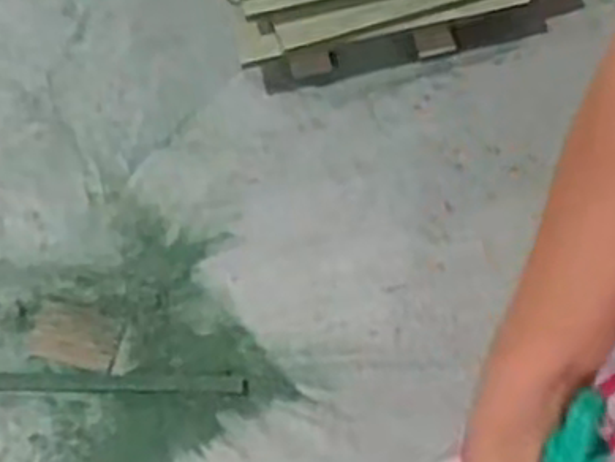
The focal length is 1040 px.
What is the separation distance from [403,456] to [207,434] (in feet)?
0.75

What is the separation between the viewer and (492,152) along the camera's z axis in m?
1.37

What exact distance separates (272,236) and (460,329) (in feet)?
0.87

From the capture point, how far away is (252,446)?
1219 millimetres

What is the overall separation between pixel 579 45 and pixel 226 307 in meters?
0.64

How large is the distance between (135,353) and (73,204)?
0.21 metres

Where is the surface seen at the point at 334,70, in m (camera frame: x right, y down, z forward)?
(0.036, -0.214, 1.378)

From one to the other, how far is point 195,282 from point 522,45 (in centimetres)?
56.2

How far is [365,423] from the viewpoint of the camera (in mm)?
1226

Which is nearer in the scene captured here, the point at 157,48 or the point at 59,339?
the point at 59,339

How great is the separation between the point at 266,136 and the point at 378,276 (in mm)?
246

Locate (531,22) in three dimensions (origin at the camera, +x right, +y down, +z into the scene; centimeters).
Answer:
(32.2, -29.9, 145.8)

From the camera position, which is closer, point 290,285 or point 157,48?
point 290,285

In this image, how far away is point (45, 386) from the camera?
4.102 ft

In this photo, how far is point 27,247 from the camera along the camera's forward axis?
1321mm

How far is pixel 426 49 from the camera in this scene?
1394mm

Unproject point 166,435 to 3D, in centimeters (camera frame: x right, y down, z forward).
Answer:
(-15.9, 23.4, 122.5)

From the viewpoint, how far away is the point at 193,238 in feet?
4.31

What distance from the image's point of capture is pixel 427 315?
1251 millimetres

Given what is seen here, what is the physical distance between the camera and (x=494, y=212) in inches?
52.36
